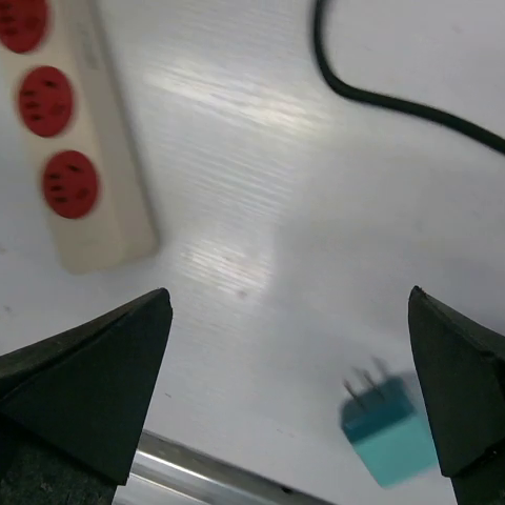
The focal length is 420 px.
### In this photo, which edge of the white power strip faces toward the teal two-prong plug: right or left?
right

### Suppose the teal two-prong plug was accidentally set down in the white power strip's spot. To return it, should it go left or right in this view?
right

